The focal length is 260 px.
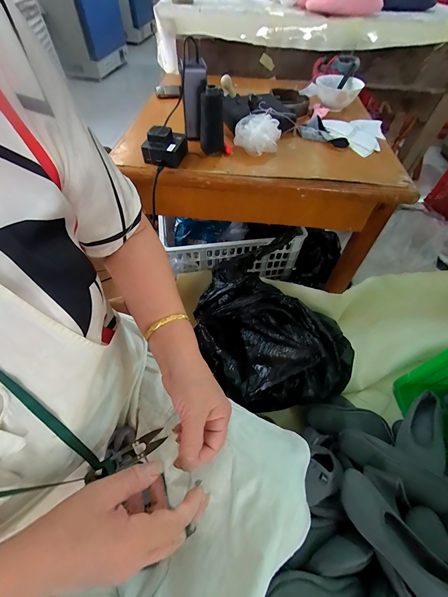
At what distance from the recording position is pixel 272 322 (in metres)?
0.678

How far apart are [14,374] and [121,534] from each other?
0.505 ft

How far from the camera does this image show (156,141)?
1.661 feet

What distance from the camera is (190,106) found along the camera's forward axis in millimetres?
549

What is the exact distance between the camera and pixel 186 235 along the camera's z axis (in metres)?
0.877

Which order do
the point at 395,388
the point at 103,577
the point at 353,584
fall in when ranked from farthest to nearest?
the point at 395,388
the point at 353,584
the point at 103,577

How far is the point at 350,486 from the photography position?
51.8cm

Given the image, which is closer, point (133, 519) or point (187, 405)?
point (133, 519)

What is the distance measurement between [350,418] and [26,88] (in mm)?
861

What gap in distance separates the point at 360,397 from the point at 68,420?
837mm

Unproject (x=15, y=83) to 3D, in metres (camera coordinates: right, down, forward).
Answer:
(-0.132, -0.136, 0.166)

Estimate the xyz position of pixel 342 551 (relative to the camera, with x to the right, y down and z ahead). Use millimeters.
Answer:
(212, 453, 470)

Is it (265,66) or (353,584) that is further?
(265,66)

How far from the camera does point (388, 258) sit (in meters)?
1.049

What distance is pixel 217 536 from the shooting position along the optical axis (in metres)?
0.325

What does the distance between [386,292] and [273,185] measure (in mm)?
706

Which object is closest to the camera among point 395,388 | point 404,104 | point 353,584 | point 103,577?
point 103,577

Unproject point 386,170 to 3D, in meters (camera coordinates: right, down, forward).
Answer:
(0.339, -0.267, 0.549)

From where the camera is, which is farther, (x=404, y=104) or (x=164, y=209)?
(x=404, y=104)

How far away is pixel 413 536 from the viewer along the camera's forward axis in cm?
48.3

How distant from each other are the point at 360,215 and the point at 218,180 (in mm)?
299

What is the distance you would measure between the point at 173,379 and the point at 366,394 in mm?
763

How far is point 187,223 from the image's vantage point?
866 millimetres
